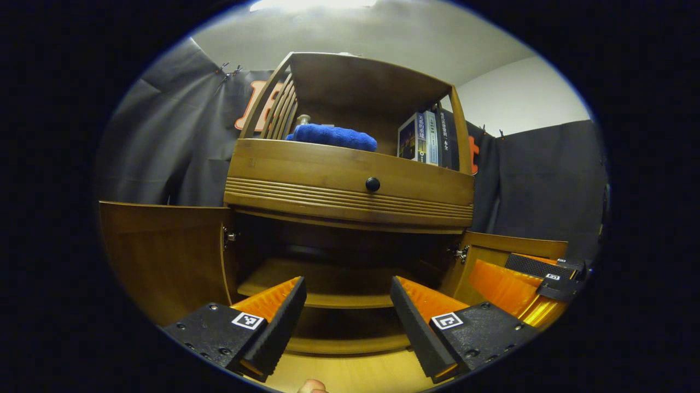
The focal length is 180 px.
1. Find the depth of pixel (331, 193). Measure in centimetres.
29 centimetres
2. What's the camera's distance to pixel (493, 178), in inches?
29 inches
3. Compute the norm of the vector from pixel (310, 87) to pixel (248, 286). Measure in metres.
0.75 metres
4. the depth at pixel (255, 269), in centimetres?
40 centimetres
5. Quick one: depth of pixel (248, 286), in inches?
12 inches
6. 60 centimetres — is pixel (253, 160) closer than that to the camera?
Yes
